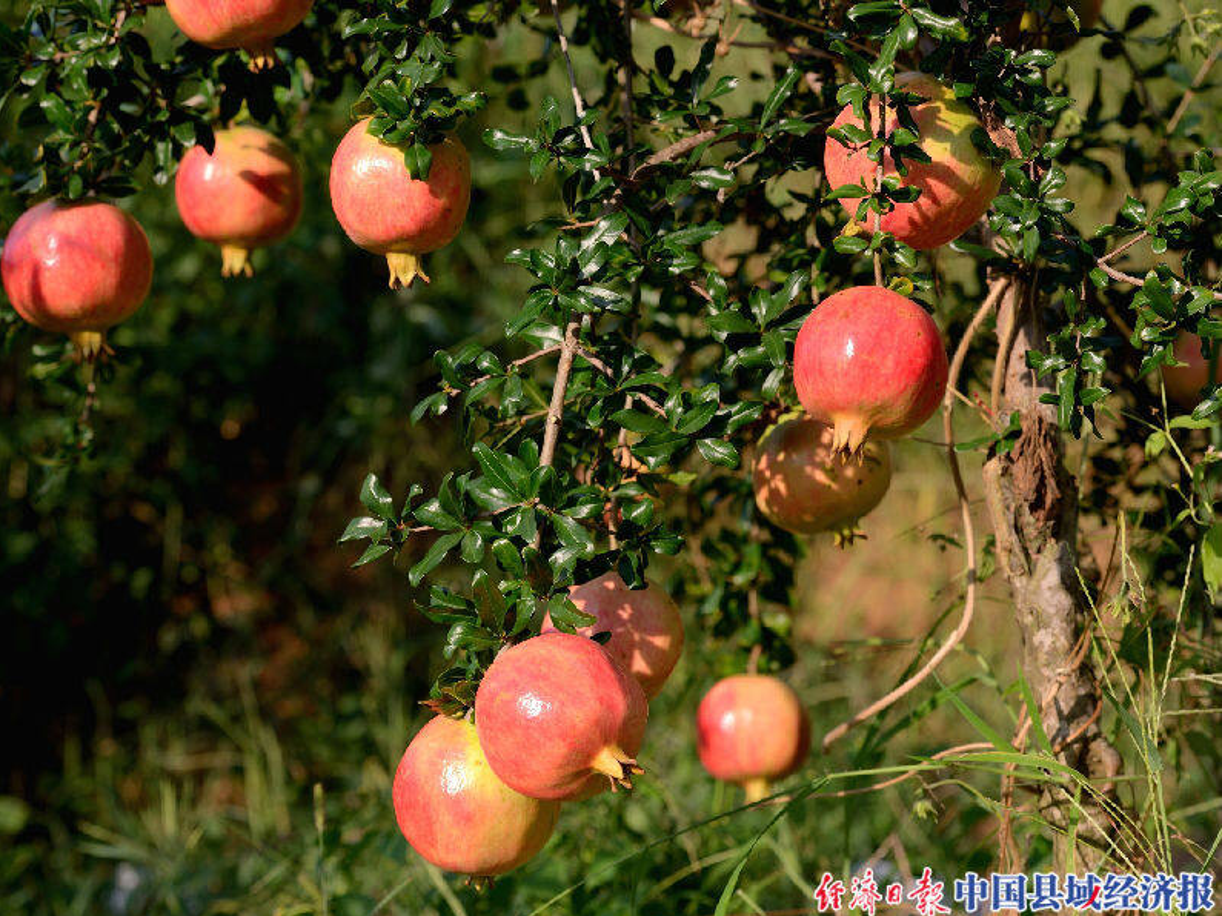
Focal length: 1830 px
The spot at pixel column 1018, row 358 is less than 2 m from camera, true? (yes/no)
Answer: yes
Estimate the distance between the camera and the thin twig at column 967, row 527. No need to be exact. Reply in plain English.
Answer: 1.15 m from the camera.
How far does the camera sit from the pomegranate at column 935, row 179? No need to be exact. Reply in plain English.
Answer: Approximately 0.98 m.
